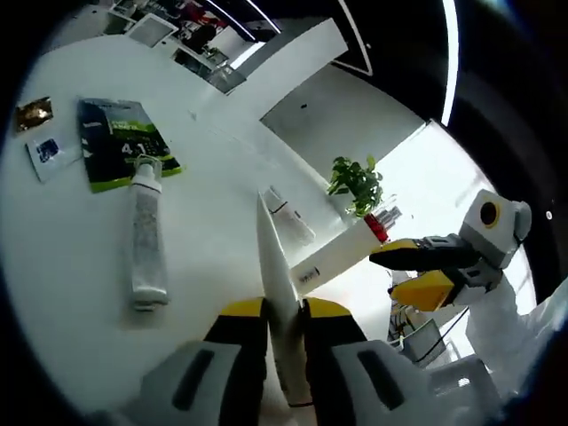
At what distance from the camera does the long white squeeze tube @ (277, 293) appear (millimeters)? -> 103 millimeters
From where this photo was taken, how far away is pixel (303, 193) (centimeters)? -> 62.7 centimeters
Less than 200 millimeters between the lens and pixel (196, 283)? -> yes
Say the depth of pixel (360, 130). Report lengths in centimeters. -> 258.2 centimeters
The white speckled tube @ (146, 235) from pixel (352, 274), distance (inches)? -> 19.0 inches
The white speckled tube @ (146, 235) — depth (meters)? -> 0.088 meters
